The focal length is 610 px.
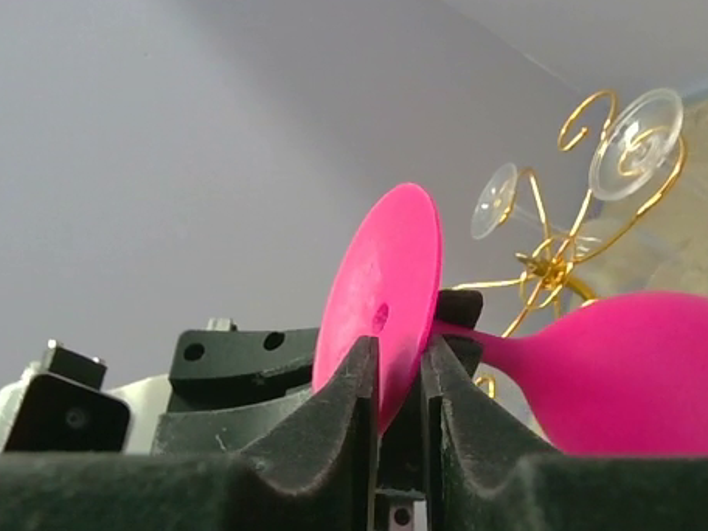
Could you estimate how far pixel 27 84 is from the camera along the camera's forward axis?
0.777 metres

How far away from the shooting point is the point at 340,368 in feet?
0.393

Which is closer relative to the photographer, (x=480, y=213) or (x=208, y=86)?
(x=480, y=213)

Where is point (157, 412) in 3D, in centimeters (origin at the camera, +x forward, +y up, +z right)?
(23.8, -5.6, -7.5)

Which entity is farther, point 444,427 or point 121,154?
point 121,154

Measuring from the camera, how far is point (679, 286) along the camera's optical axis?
716 mm

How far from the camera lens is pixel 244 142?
84.3 cm

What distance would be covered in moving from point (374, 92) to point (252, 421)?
0.758 meters

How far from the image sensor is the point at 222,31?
84.0 cm

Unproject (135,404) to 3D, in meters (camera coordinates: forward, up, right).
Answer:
(0.245, -0.055, -0.085)

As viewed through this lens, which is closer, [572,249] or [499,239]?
[572,249]

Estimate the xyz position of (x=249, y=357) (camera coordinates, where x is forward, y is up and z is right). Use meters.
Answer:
(0.220, -0.033, -0.037)

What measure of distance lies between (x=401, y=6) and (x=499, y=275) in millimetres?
428

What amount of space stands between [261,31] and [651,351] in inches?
31.12

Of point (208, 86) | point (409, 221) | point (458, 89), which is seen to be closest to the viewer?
point (409, 221)

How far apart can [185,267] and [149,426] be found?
1.974ft

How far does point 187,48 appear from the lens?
32.55 inches

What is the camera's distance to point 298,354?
0.210 metres

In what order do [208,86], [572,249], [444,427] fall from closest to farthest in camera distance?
[444,427] → [572,249] → [208,86]

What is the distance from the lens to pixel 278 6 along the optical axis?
861 mm

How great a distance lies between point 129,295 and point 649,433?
736mm

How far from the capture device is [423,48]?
0.918 metres
